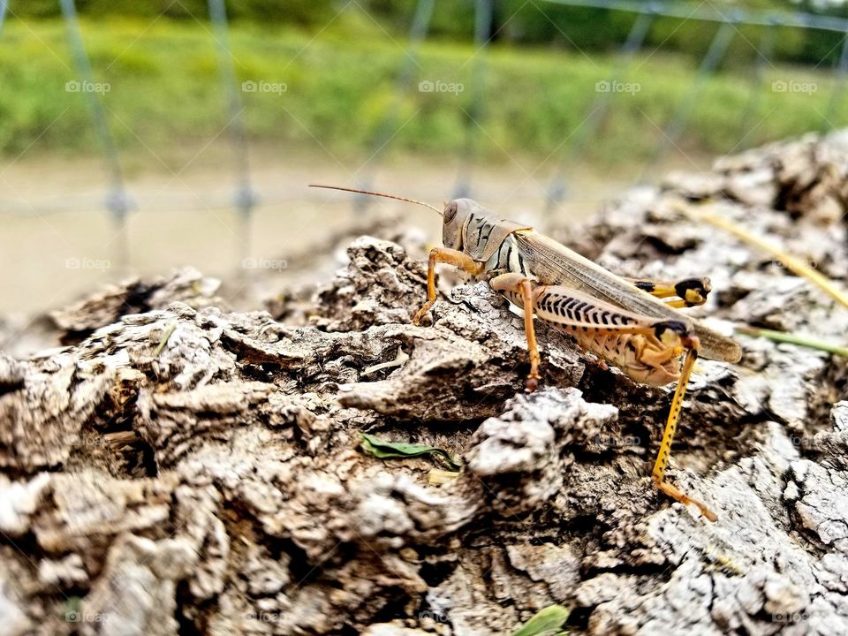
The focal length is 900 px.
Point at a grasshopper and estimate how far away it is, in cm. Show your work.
Position in the image: (582, 306)
Edge pixels: (314, 185), (688, 373)
Size in pixels = sqrt((688 - 314)^2 + (373 - 185)^2) = 419 px
True size ≈ 4.5 cm
Distance from the camera = focal length * true size / size in pixels = 900 * 4.5 / 419 = 9.7 cm
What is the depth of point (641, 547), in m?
0.08
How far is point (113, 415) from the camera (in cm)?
8.3
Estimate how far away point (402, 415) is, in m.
0.09
